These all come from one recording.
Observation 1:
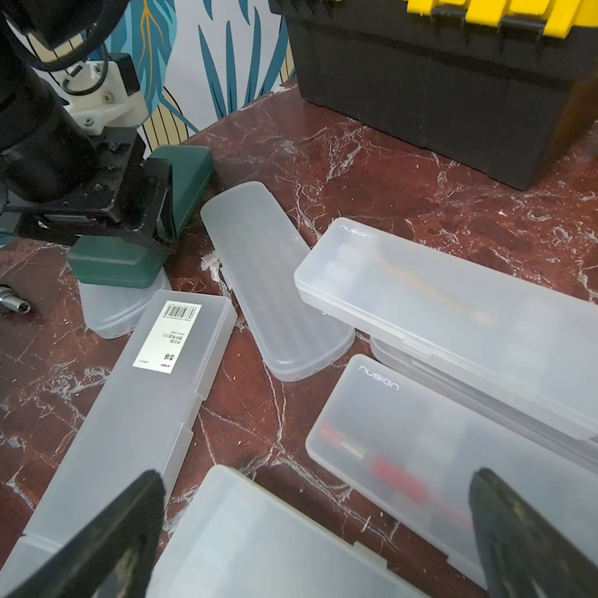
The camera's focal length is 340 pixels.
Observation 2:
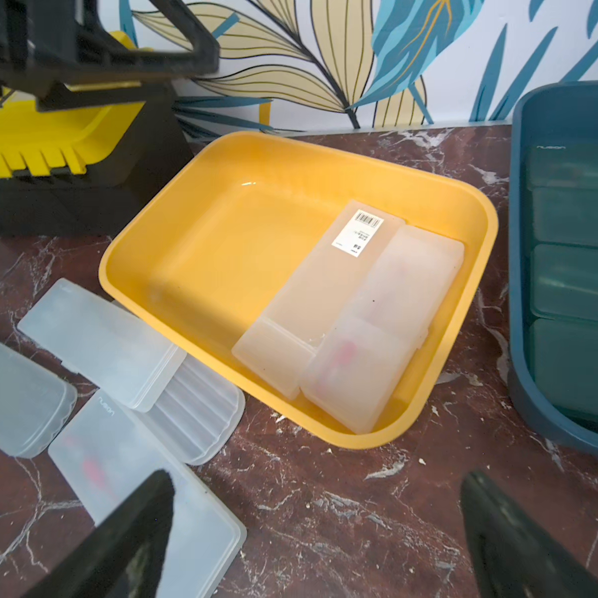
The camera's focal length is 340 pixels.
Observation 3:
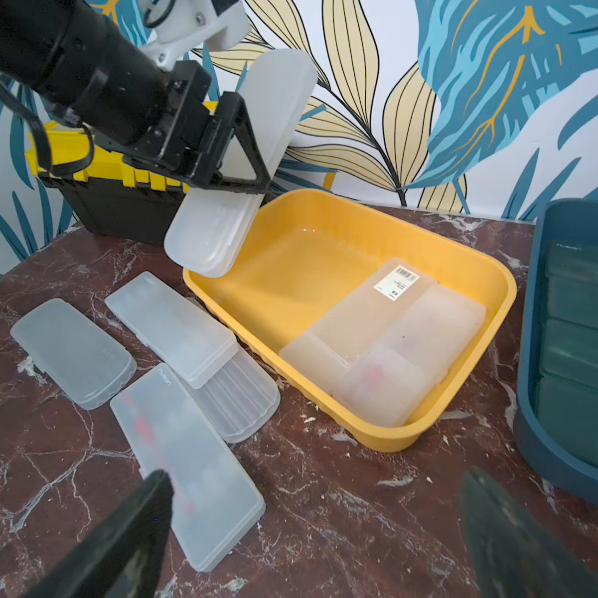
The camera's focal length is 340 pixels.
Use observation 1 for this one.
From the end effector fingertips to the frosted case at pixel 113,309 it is 268mm.
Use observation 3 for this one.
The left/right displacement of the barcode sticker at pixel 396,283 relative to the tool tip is 102mm to the right.
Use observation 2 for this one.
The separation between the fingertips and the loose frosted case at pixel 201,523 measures 218mm.
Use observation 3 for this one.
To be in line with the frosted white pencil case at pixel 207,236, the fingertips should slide 106mm to the left.
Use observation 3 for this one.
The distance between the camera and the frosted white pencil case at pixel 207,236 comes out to 328mm.
